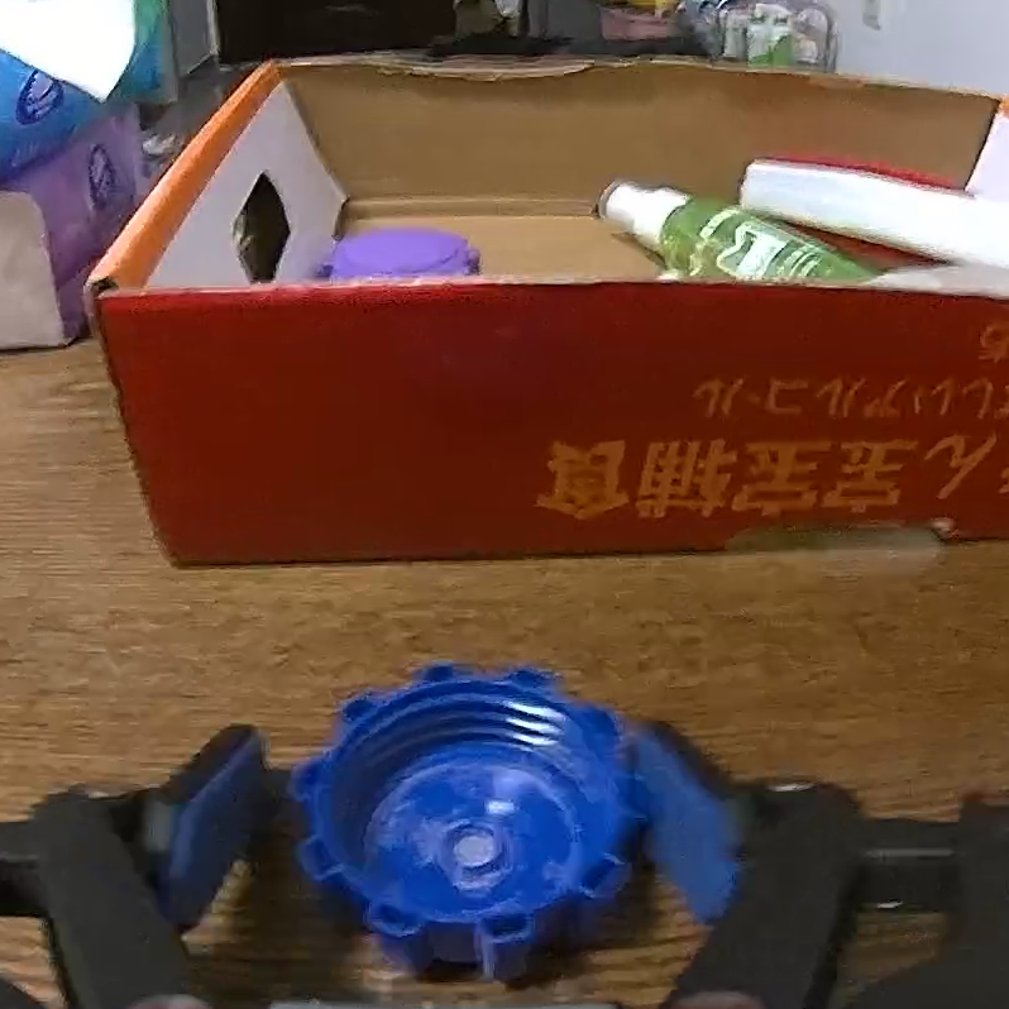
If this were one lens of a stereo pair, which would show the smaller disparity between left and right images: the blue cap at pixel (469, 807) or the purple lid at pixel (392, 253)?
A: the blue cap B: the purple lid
B: the purple lid
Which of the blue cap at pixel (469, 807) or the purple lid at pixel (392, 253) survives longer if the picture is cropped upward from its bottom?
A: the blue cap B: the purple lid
B: the purple lid
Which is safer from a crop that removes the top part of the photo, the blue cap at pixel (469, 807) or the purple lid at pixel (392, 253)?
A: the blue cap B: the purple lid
A: the blue cap
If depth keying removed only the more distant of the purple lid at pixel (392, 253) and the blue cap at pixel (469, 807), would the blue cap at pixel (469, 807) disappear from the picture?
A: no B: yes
A: no
